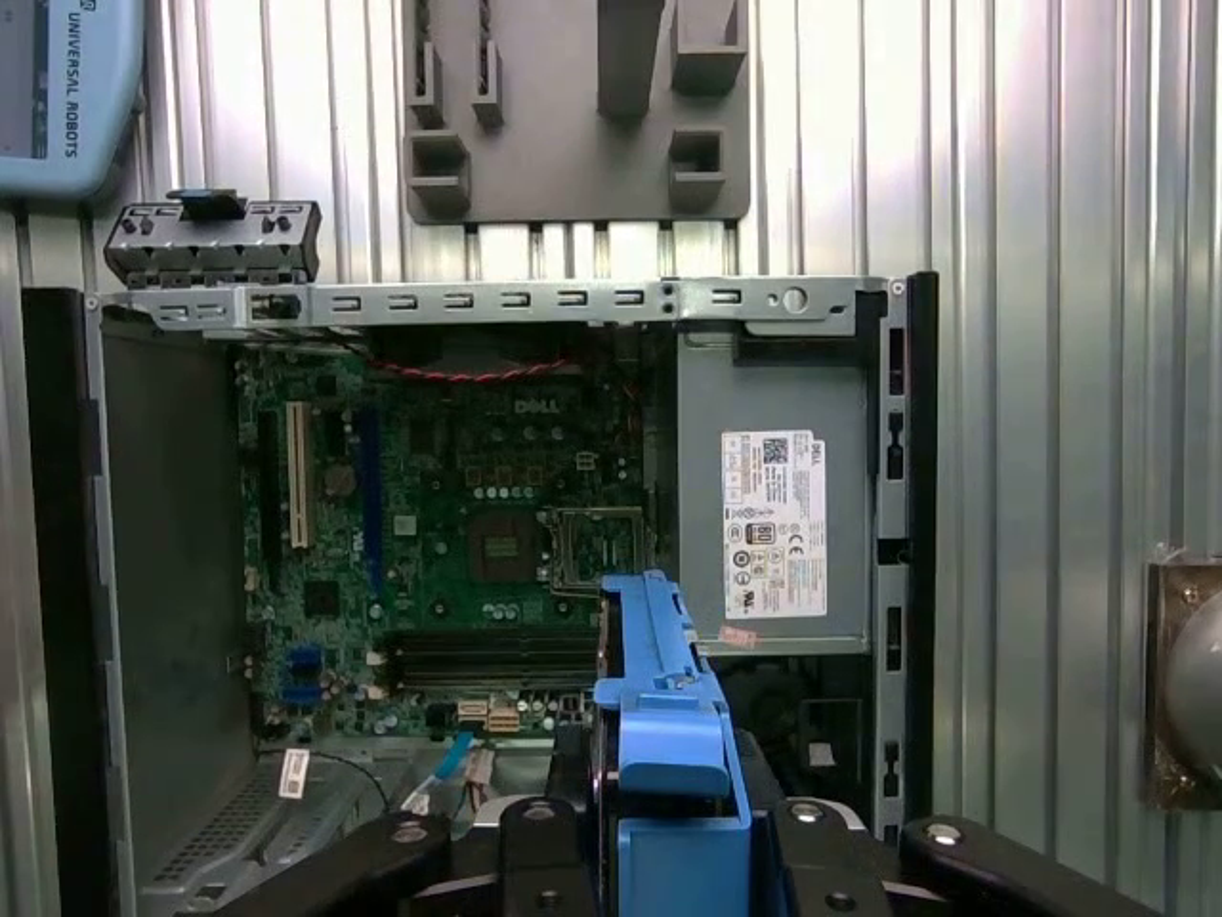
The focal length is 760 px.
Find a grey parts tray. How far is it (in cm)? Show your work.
Pixel: (558, 109)
Edge pixels: (409, 111), (747, 111)
Span in the image = 747 − 409 = 338 px
Real span ≈ 20.1 cm
Distance from the camera = focal length × real span ÷ span in the image = 760 × 20.1 ÷ 338 = 45.2 cm
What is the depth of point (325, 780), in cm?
44.4
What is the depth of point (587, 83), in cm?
45.0
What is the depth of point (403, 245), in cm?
46.4
